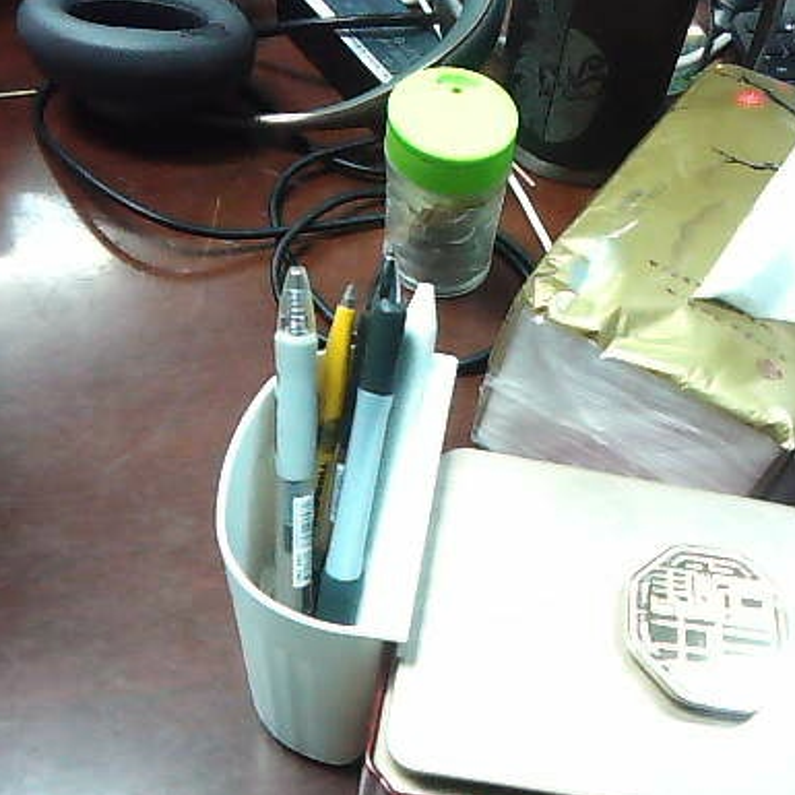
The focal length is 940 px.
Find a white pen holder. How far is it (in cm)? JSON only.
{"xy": [312, 672], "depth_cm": 23.7}
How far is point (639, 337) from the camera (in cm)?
30.0
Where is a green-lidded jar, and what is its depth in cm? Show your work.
Position in the image: (451, 139)
Edges: (389, 176), (504, 187)
Size in the image = √((504 - 389)² + (187 - 176)²) = 116 px
Physical size ≈ 4.5 cm
Distance from the camera = focal length · physical size / size in the image = 940 · 4.5 / 116 = 36.5 cm
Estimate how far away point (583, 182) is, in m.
0.477
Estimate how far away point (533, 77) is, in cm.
44.1
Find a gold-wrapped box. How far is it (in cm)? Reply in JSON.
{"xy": [624, 376], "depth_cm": 30.4}
